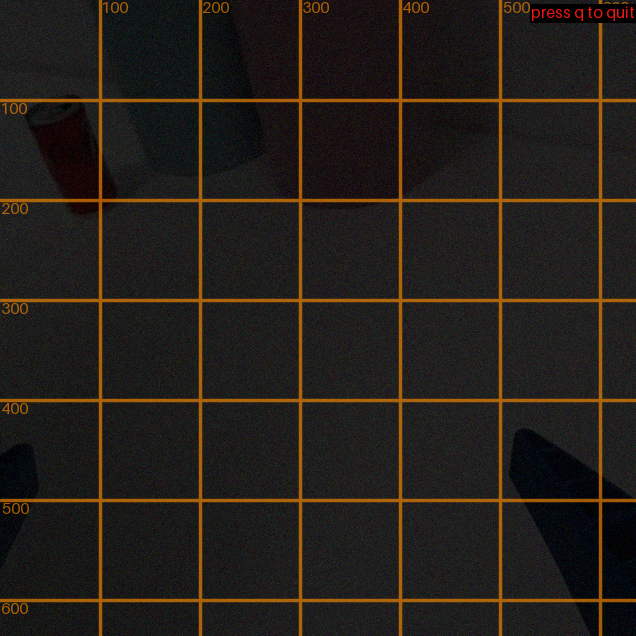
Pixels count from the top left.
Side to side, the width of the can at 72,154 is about 5 centimeters.
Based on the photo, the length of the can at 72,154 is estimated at 11 centimeters.
